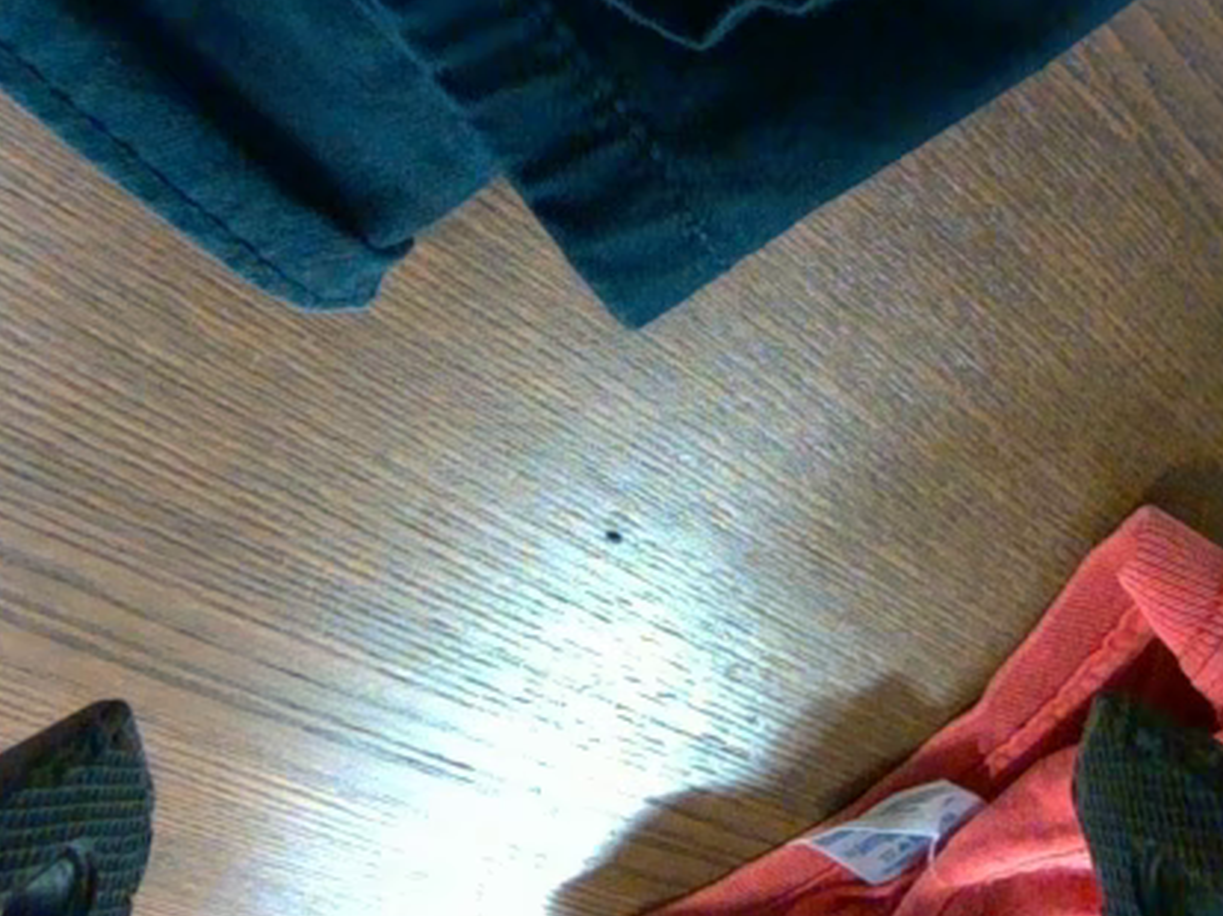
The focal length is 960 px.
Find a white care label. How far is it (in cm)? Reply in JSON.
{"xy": [896, 834], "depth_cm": 19.7}
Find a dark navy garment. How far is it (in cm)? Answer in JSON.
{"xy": [317, 48], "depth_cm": 8.9}
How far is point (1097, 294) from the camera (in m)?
0.15
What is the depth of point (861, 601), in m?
0.18
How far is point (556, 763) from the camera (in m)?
0.19
